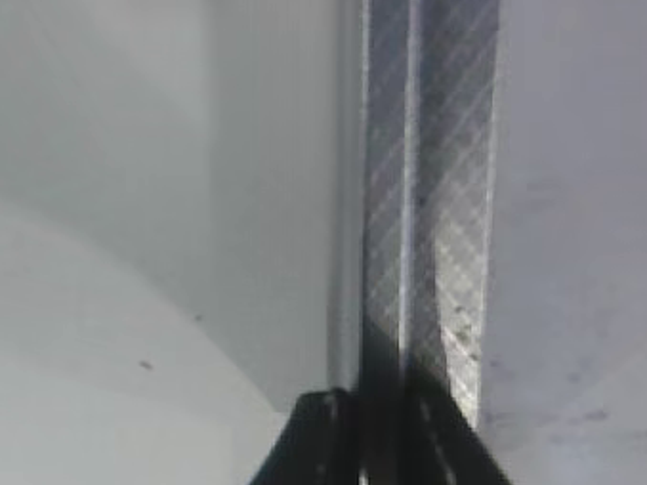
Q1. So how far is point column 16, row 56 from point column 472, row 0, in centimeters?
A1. 5.3 cm

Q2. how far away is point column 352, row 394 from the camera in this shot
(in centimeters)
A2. 11.8 cm

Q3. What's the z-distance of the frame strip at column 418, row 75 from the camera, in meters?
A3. 0.110 m

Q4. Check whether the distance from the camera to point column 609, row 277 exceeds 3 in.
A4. yes

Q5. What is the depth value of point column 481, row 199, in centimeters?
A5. 11.6 cm

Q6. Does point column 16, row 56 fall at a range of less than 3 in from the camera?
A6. no

